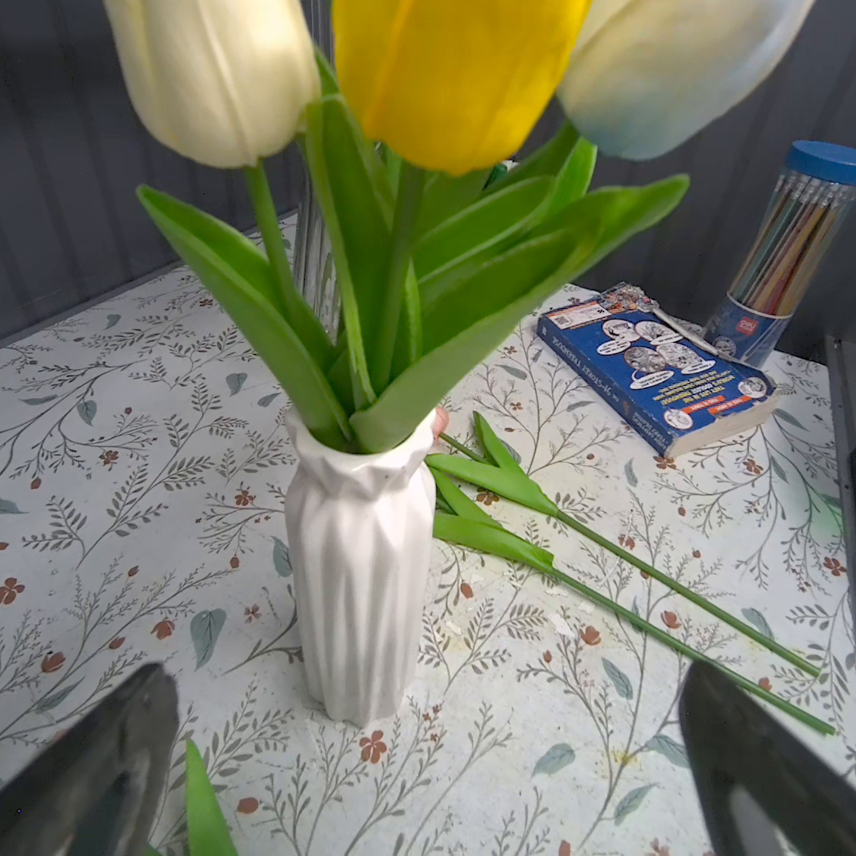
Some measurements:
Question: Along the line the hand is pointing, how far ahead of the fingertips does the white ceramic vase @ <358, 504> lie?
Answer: Estimated 0.080 metres.

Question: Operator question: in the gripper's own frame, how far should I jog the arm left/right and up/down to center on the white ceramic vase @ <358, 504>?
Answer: To center the white ceramic vase @ <358, 504> on the tool axis, the gripper moves 0.022 metres left and 0.024 metres down.

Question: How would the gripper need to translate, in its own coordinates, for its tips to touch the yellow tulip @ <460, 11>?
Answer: Go 0.004 metres right, 0.098 metres up and 0.011 metres forward.

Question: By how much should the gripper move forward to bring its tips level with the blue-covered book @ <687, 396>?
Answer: 0.350 metres or so.

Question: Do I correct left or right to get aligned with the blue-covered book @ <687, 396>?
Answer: Pretty sure it's right.

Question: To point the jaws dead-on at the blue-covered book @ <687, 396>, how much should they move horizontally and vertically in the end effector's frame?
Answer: To line the gripper up with the blue-covered book @ <687, 396> in its own frame, it should move 0.237 metres right and 0.123 metres down.

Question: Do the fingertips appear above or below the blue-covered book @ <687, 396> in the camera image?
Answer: In the camera image, the fingertips are below the blue-covered book @ <687, 396>.

